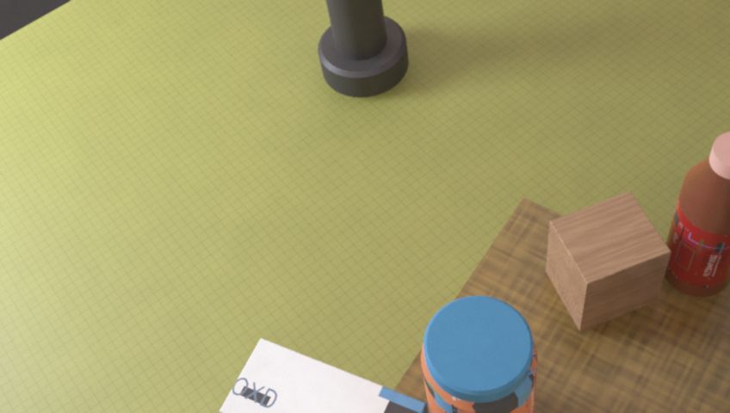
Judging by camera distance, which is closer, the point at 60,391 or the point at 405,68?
the point at 60,391

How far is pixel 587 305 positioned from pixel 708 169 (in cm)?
12.9

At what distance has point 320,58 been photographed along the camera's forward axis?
2.743 ft

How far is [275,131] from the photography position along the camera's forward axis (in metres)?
0.834

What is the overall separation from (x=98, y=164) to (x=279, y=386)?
1.114ft

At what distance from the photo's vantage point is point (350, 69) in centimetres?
81.9

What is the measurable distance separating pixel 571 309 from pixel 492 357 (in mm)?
174

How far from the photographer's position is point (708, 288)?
0.676 meters

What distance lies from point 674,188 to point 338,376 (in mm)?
333

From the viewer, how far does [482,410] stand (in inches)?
20.97

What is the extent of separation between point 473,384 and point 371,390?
0.320ft

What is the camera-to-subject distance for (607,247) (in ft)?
2.090

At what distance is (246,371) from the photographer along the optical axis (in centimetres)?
61.7

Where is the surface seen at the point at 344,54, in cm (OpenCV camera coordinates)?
(-1.9, -13.9, 82.3)

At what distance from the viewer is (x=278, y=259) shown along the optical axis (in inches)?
29.69

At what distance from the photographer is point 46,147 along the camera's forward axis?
33.81 inches

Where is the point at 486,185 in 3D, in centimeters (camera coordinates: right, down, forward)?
(10.4, -1.8, 77.0)

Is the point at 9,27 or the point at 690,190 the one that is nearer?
the point at 690,190

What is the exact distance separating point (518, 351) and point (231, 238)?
1.058 feet

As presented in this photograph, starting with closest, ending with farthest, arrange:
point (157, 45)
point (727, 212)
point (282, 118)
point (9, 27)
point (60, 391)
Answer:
point (727, 212)
point (60, 391)
point (282, 118)
point (157, 45)
point (9, 27)

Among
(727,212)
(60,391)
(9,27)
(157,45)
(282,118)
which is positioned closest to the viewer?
(727,212)

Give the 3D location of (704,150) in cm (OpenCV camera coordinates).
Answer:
(28.8, -4.8, 76.3)

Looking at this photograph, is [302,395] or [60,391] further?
[60,391]
